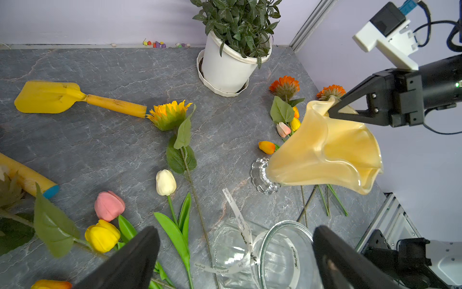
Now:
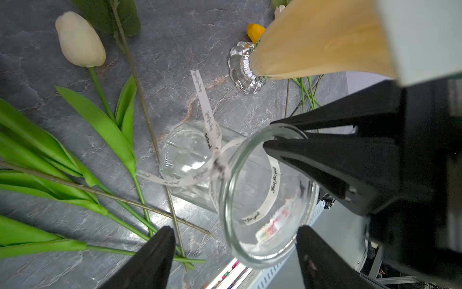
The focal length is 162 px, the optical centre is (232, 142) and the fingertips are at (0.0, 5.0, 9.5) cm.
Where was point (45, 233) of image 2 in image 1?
out of view
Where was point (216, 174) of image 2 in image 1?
[253, 262]
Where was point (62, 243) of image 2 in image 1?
out of view
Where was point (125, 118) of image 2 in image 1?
[184, 224]
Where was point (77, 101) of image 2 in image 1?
[161, 218]
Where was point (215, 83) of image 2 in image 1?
[241, 185]
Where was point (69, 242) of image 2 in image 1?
out of view
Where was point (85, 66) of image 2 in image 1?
[166, 195]
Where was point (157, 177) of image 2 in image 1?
[210, 268]
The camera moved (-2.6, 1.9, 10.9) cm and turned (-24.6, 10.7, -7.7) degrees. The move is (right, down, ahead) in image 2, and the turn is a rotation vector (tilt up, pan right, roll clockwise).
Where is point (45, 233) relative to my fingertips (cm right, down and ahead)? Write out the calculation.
Same point in image 1: out of view, so can't triangulate
Depth ~ 16.4 cm
Right of the camera ~ -19.0 cm
Down from the camera ~ 8.6 cm
Offset = (right, down, depth) - fingertips = (-19.0, 8.6, 16.4) - (0.0, 5.0, 9.5) = (-19.0, 3.6, 6.9) cm
Between the fingers? no
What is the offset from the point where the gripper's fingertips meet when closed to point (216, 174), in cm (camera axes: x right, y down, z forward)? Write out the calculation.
Same point in image 1: (253, 262)
Lens distortion: small, but non-square pixels can throw off triangulation
Depth ~ 10.6 cm
Right of the camera = (x - centre x) * depth / focal length = (216 - 232) * 10.6 / 162 = -1.0 cm
Down from the camera = (y - centre y) * depth / focal length = (174 - 142) * 10.6 / 162 = 2.1 cm
Offset = (right, down, depth) - fingertips = (-1.0, 2.1, 10.6) - (0.0, 5.0, 9.5) = (-1.0, -2.9, 1.1) cm
Between the fingers? no
